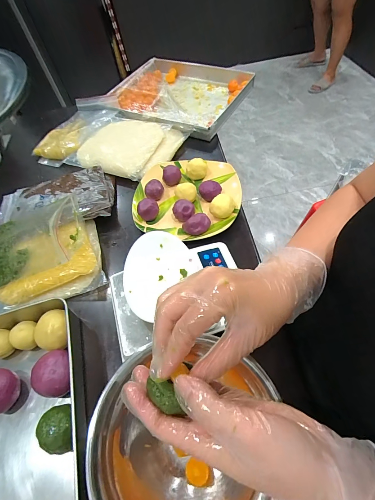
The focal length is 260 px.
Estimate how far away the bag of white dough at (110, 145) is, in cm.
67.8
